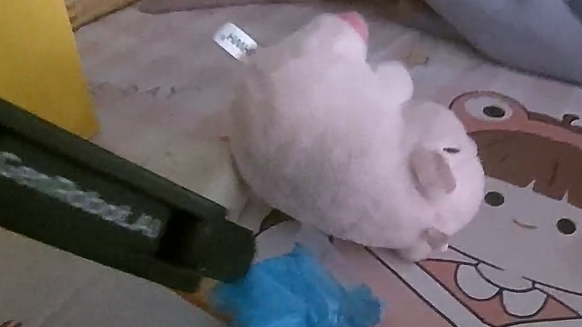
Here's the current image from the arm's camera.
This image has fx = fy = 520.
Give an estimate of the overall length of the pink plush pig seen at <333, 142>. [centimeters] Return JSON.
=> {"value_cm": 10.9}
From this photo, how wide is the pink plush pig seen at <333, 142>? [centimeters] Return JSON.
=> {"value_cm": 7.2}
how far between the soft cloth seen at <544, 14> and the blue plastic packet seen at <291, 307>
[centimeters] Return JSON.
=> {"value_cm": 27.5}
